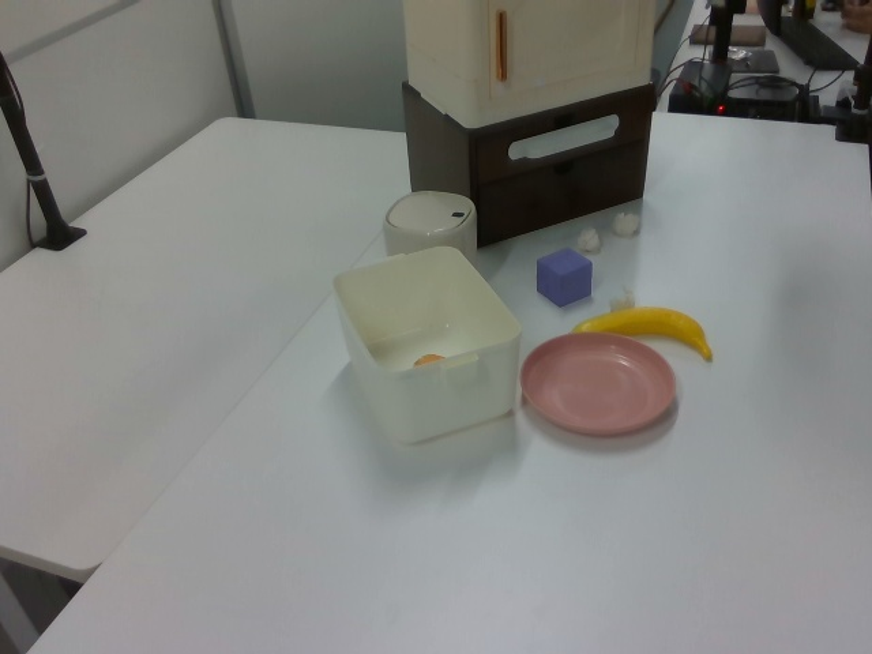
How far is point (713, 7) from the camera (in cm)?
104.5
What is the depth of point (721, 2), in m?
1.037
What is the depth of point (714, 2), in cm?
104.1
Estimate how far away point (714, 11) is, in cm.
104.7
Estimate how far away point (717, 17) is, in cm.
104.8
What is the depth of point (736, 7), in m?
1.123
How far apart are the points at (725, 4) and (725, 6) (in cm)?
0.2
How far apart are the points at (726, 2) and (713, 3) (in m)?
0.016
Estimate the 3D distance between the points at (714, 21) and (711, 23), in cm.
0.8
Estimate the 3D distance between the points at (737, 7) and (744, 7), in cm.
0.9
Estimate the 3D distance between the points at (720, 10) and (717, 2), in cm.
1.1
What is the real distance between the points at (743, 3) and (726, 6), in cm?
9.4
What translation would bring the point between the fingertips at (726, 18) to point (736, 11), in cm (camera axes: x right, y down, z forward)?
2.4, -2.1, 3.1
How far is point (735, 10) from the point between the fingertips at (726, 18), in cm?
4.4
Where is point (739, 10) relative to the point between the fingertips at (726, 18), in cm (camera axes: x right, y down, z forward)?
2.6, -2.1, 2.8
